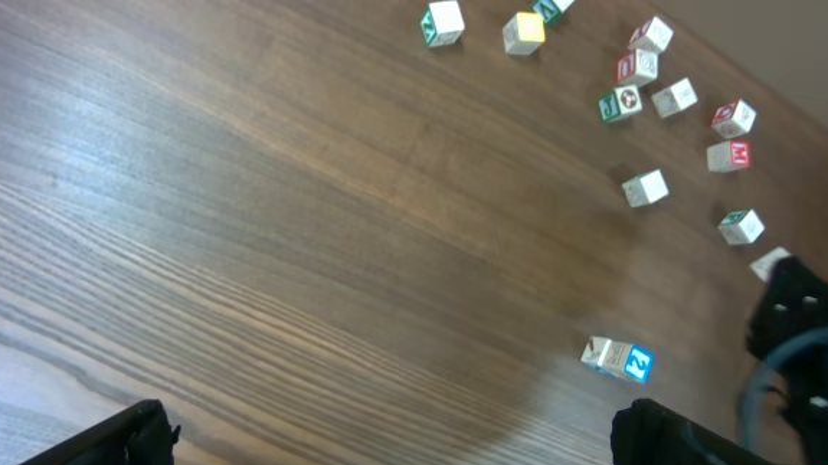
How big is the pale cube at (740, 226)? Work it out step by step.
Actual size ~ 4.2 cm
Opposite edges: (731, 212), (751, 242)
Size in the image = sqrt((751 - 731)**2 + (242 - 212)**2) = 36 px
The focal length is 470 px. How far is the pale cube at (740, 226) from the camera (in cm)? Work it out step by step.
Depth = focal length * actual size / size in the image = 470 * 4.2 / 36 = 54.8 cm
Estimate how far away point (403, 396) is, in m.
0.443
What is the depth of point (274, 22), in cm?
43.6
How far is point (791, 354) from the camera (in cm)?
36.7
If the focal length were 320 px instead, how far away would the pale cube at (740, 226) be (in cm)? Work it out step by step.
Depth = focal length * actual size / size in the image = 320 * 4.2 / 36 = 37.3 cm
